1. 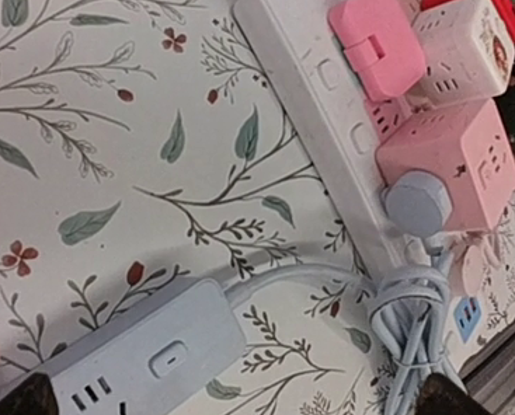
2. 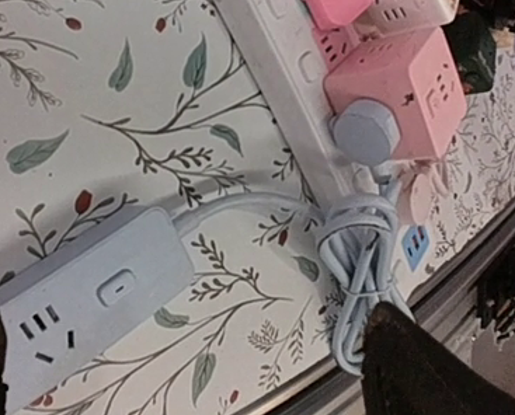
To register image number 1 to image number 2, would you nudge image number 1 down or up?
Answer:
up
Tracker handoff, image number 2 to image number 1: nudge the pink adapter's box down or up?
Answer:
down
